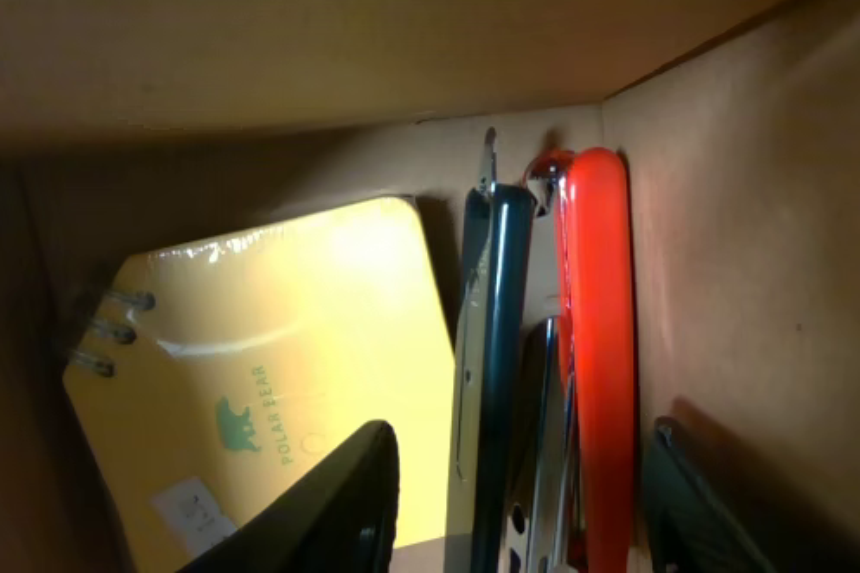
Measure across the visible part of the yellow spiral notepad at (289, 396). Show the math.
Physical span ≈ 8.1 cm
Opposite edges: (91, 443), (451, 358)
Span in pixels = √((451 - 91)² + (443 - 358)²) = 370 px
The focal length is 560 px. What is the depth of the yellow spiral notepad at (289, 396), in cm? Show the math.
Distance = focal length · physical span / span in pixels = 560 · 8.1 / 370 = 12.3 cm
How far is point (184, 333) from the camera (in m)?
0.120
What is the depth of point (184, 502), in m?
0.126
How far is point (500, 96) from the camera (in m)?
0.102
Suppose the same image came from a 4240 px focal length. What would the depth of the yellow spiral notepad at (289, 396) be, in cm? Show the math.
Distance = focal length · physical span / span in pixels = 4240 · 8.1 / 370 = 92.8 cm
